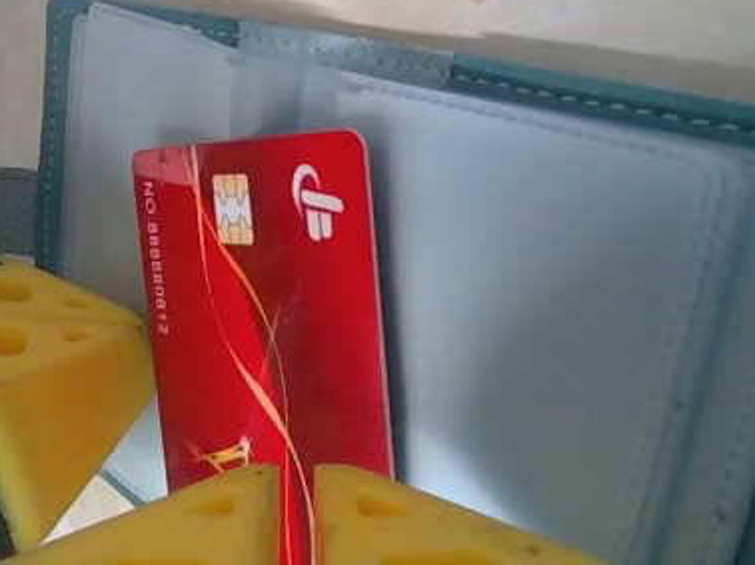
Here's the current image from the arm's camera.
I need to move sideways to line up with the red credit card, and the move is 6 mm left.
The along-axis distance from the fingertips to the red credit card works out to 36 mm.
